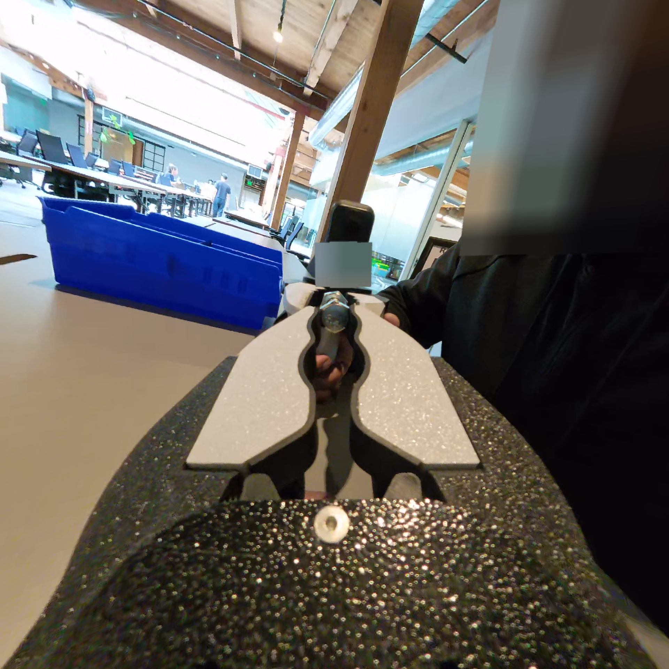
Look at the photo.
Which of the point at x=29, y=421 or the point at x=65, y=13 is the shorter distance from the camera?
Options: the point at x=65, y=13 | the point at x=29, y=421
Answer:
the point at x=29, y=421
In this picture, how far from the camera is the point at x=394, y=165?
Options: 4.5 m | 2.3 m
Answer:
4.5 m
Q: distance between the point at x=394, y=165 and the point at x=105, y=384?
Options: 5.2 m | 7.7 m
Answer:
5.2 m
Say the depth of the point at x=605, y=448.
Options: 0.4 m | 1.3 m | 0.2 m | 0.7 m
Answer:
0.2 m
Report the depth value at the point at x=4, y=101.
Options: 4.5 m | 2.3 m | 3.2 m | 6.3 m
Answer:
4.5 m
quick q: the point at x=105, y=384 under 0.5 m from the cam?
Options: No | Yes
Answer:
Yes
